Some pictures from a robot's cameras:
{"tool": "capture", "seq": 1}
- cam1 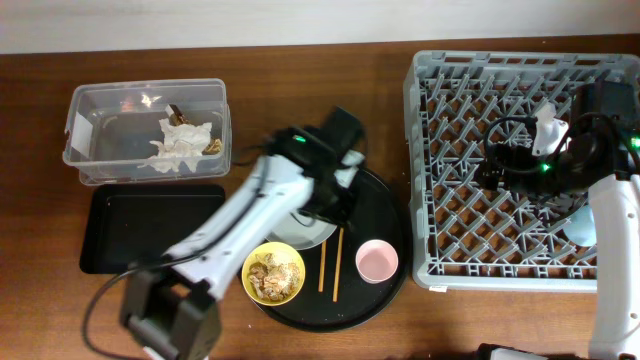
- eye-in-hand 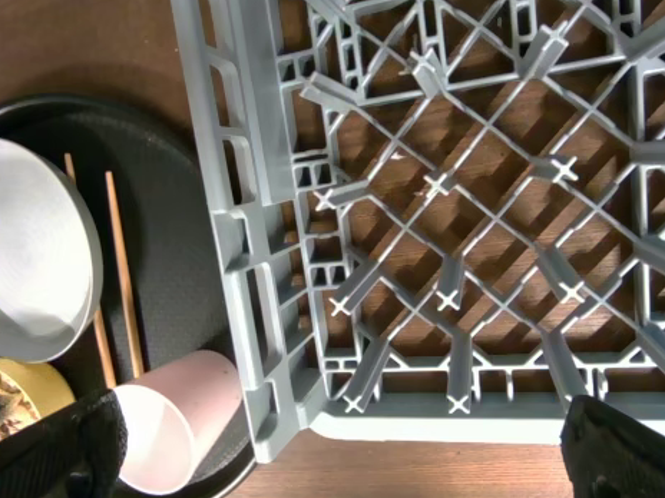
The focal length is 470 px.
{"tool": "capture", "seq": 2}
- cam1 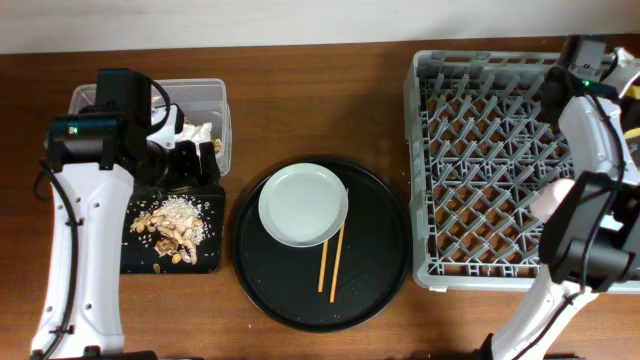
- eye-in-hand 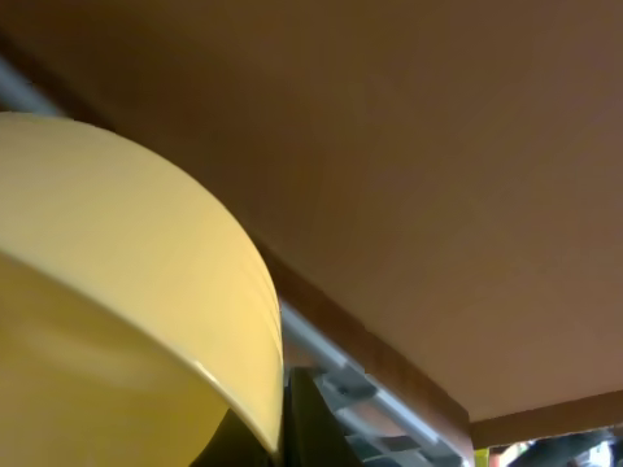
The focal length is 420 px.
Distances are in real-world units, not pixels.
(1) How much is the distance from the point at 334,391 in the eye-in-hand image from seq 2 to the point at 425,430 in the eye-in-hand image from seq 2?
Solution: It comes to 8.2 cm.
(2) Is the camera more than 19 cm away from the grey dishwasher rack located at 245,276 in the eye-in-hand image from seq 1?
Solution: yes
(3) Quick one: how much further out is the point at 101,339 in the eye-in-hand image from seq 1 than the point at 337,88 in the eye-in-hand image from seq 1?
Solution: Looks like 15.1 cm.
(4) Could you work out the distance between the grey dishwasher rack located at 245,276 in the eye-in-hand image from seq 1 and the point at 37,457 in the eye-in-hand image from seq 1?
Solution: My estimate is 17.7 cm.
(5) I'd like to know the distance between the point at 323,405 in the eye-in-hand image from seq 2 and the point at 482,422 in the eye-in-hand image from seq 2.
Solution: approx 56.1 cm
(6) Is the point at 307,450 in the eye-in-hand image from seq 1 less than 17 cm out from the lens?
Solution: no
